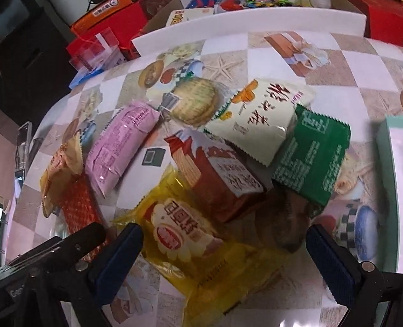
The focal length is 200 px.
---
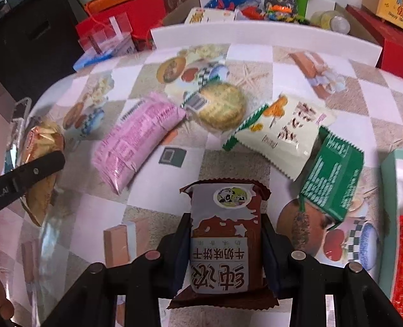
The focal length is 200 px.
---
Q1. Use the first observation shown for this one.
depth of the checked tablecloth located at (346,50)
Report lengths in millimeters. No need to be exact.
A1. 165 millimetres

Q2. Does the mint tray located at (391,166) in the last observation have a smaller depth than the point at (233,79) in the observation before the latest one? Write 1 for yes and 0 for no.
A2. 1

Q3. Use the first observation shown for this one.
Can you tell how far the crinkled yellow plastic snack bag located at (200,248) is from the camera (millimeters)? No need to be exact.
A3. 90 millimetres

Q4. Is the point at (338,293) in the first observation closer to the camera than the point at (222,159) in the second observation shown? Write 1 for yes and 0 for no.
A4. 1

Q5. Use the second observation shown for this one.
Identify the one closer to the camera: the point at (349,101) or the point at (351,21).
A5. The point at (349,101)

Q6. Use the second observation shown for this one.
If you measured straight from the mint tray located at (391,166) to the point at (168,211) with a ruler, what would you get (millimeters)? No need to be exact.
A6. 204 millimetres

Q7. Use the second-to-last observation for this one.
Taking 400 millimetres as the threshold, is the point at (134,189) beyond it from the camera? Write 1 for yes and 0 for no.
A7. 0

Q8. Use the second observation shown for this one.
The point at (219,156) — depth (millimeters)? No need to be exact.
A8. 176 millimetres

